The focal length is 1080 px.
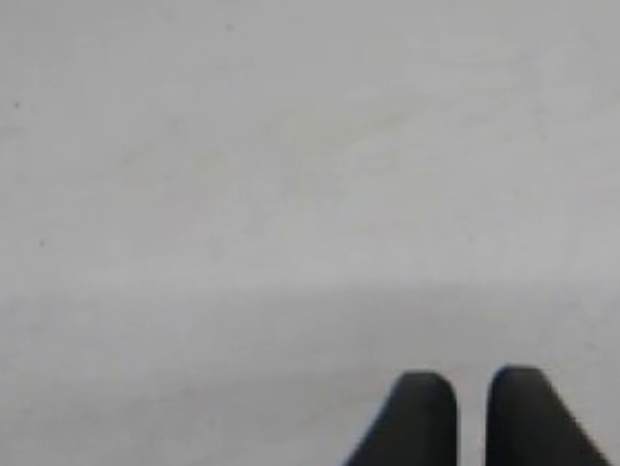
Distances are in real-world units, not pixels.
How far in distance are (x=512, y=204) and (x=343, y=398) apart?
5.4cm

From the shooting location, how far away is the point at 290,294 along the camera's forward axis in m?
0.229

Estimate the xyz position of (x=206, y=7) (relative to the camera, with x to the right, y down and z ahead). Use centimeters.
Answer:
(-2.2, -4.9, 23.8)

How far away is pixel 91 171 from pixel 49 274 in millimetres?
23

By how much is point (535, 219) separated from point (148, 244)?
0.081 meters

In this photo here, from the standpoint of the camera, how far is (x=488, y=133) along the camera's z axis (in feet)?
0.755

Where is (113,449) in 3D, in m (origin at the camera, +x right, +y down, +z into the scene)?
(-0.039, 0.043, 0.227)

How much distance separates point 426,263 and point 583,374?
0.131 feet

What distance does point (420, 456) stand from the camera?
0.308 feet

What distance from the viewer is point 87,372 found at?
0.230 meters

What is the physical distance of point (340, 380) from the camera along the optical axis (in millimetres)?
226

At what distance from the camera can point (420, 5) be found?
235 mm

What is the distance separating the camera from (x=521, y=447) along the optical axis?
95 millimetres

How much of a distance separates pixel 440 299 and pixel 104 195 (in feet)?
0.241

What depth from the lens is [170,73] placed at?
0.237 m

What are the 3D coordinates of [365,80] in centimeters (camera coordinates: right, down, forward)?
(1.2, -3.3, 23.4)

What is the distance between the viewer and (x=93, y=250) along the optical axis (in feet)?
0.765

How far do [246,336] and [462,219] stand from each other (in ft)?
0.168
